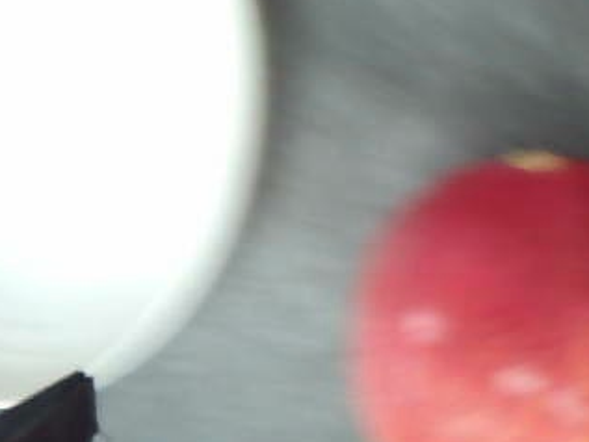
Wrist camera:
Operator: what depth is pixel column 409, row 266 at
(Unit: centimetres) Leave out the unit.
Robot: 17.2
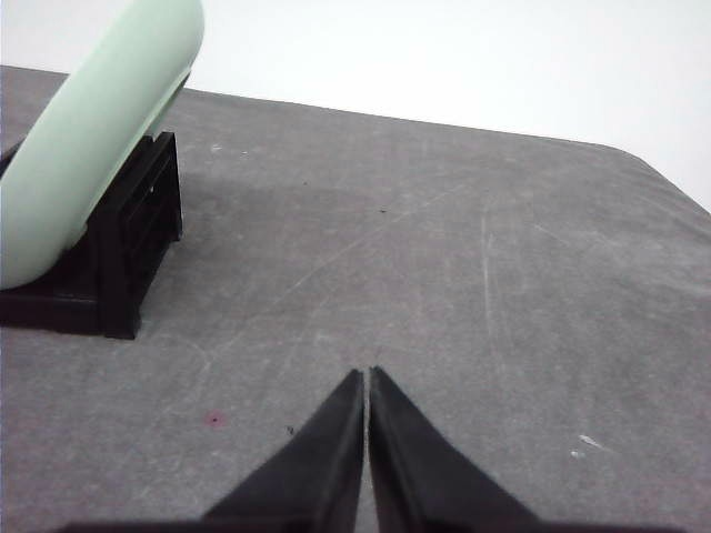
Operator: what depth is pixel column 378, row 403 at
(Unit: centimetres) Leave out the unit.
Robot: 10.4
